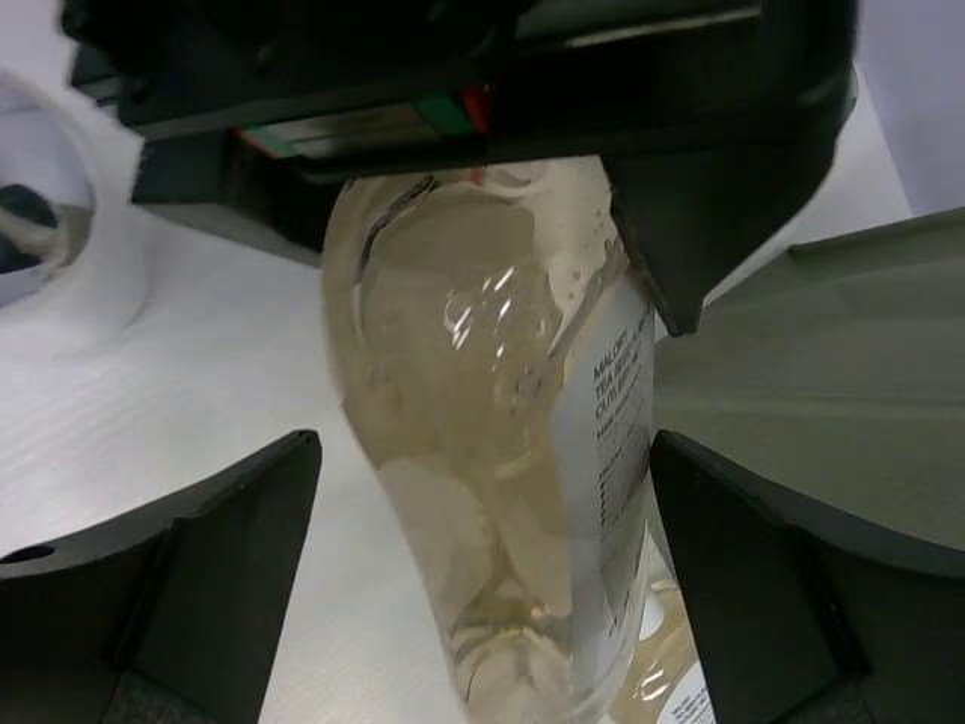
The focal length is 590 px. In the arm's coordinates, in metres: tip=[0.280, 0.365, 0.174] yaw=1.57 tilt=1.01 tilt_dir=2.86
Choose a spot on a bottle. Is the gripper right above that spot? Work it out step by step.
Bottle: at (490, 317)
Going straight down, the gripper lands at: (481, 445)
Error right in the picture ≈ -0.028 m
Error up in the picture ≈ 0.020 m
Picture right, in the arm's axes = (cos(yaw), sin(yaw)) = (cos(1.57), sin(1.57)) = (0.001, 1.000)
Picture up, in the arm's axes = (-sin(yaw), cos(yaw)) = (-1.000, 0.001)
Move = error right · picture right + error up · picture up = -0.028 · (0.001, 1.000) + 0.020 · (-1.000, 0.001) = (-0.020, -0.028) m
Goal = tip + move = (0.280, 0.365) + (-0.020, -0.028) = (0.260, 0.337) m
Distance to move = √((-0.020)² + (-0.028)²) = 0.034 m
Lined up (within 0.02 m)? 0.034 ≥ 0.02, so no
